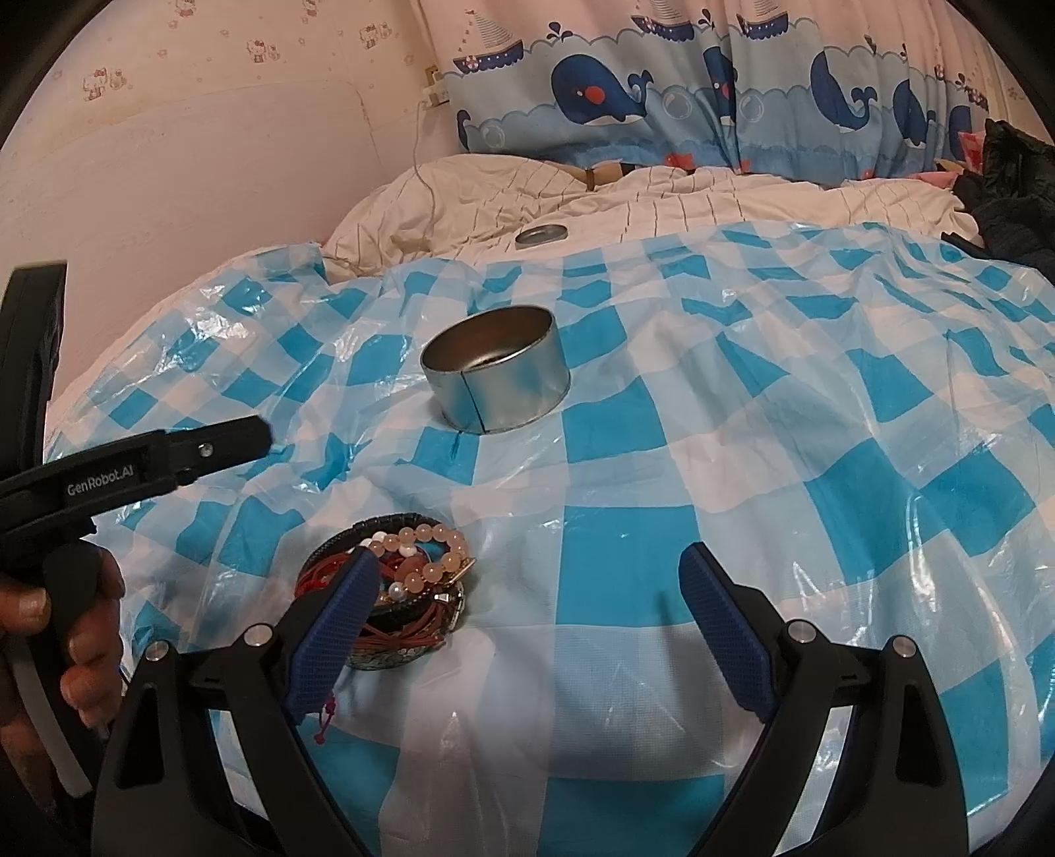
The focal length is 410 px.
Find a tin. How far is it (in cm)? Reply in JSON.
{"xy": [495, 380], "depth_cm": 24.9}
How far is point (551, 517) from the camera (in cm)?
17.4
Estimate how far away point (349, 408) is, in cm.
33.0
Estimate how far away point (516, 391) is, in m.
0.257
